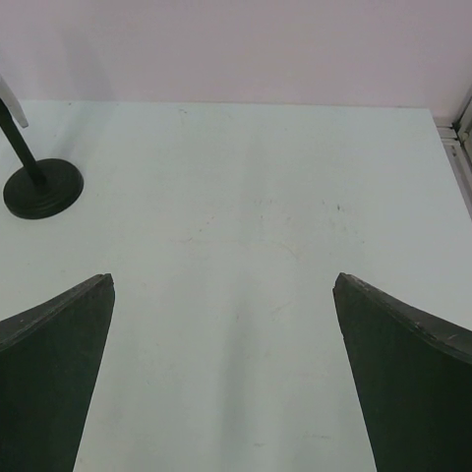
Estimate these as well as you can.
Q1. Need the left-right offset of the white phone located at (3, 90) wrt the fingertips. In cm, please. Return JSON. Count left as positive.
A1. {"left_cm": 25.2}

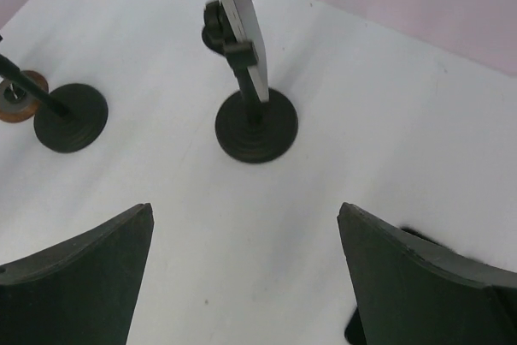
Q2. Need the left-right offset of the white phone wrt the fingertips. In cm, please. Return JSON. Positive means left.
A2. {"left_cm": 0.6}

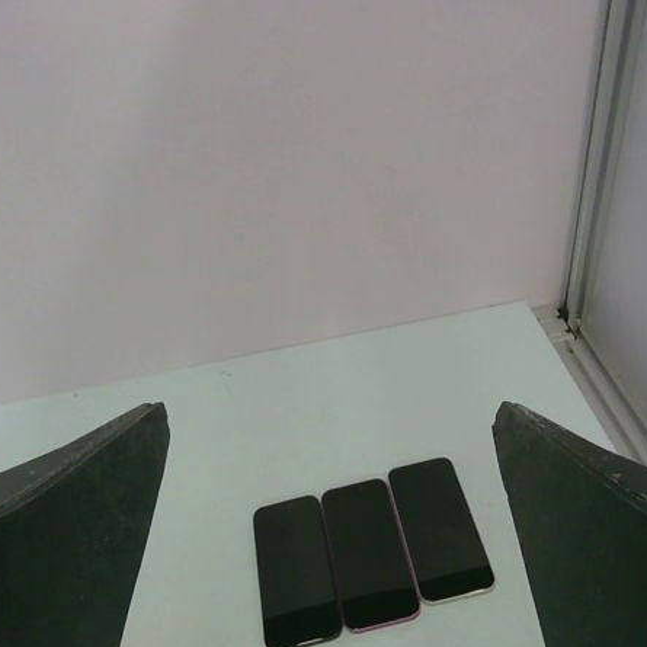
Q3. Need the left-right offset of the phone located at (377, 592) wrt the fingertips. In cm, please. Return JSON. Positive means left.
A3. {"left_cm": -4.1}

